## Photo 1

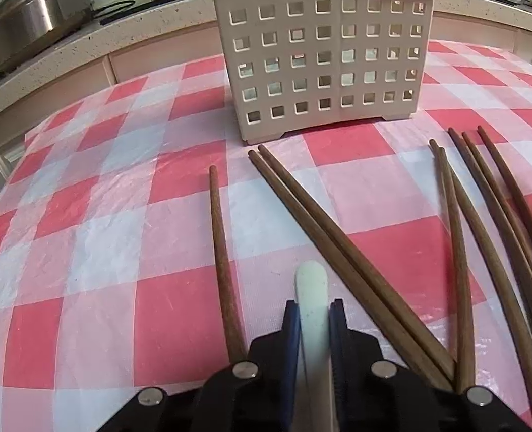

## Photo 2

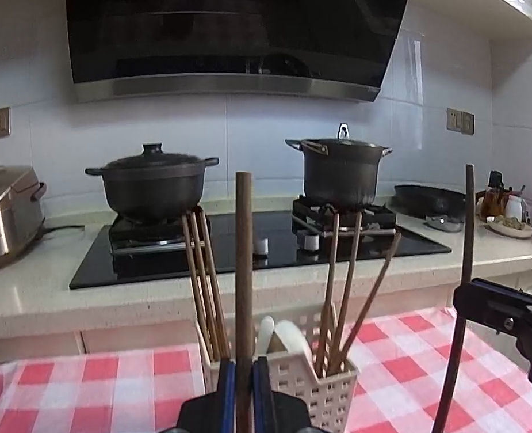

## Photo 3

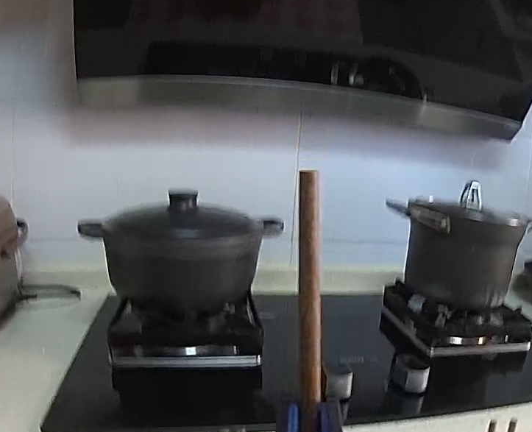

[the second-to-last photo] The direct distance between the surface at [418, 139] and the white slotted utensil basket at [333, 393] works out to 47.4 inches.
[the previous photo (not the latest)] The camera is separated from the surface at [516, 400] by 14.5 inches.
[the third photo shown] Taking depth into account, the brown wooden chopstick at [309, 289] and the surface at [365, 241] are 35.5 inches apart.
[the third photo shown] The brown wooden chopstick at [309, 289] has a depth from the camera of 4.7 inches.
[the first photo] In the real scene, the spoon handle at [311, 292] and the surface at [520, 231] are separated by 5.1 inches, point to point.
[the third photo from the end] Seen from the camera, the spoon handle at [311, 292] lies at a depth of 4.8 inches.
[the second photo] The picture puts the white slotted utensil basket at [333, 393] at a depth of 12.1 inches.
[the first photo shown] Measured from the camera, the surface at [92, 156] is 10.3 inches away.
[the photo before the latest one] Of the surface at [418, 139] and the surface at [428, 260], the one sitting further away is the surface at [418, 139].
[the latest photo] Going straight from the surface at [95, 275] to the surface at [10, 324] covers 9.5 inches.
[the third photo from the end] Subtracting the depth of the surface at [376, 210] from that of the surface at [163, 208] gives 1.1 inches.
